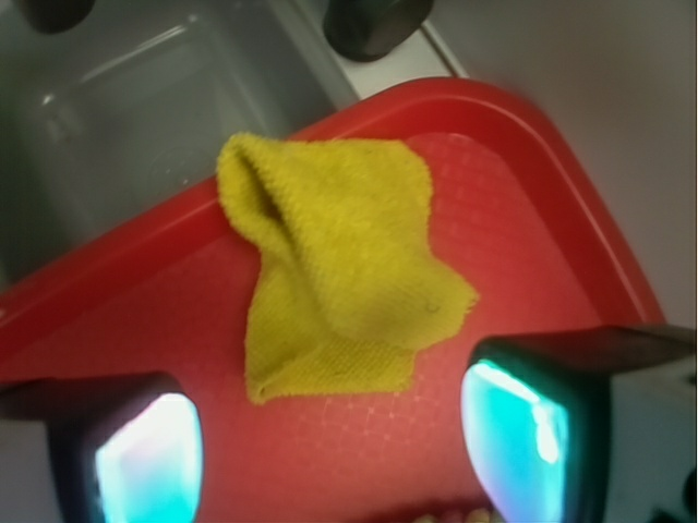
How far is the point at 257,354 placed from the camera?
13.2 cm

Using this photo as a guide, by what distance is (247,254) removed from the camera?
138 mm

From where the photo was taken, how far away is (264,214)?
0.131m
